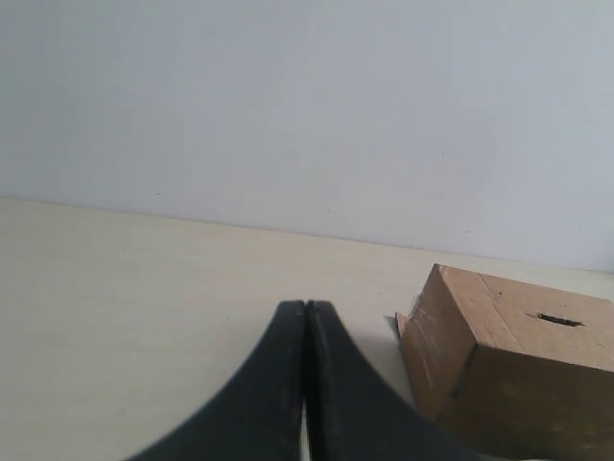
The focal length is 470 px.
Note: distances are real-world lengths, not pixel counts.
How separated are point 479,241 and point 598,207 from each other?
0.220 m

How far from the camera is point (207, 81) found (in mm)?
626

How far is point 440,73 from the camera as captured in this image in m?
0.678

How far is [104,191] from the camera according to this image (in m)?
0.665

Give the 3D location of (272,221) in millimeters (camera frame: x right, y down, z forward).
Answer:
(-52, 19, 734)

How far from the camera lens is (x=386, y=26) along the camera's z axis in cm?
63.6

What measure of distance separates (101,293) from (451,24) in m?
0.556

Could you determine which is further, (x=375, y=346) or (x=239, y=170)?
(x=239, y=170)

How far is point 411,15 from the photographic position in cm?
63.5

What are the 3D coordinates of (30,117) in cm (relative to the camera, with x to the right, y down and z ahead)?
(-35.0, -11.6, 60.6)

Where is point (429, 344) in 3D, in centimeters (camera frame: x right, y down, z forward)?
(11.8, 13.0, 45.6)

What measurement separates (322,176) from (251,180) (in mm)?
107

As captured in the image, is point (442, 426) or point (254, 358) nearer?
point (254, 358)

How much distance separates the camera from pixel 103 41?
0.583m

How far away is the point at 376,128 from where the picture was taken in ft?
2.286

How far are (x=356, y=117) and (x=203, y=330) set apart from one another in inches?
14.66

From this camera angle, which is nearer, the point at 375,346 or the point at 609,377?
the point at 609,377

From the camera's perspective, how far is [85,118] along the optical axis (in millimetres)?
618

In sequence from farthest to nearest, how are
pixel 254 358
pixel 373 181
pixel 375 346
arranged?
pixel 373 181
pixel 375 346
pixel 254 358

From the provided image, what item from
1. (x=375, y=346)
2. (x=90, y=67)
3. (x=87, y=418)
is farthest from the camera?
(x=90, y=67)

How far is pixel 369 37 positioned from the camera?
63.8 centimetres

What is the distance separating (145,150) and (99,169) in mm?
68

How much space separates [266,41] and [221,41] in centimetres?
5.8
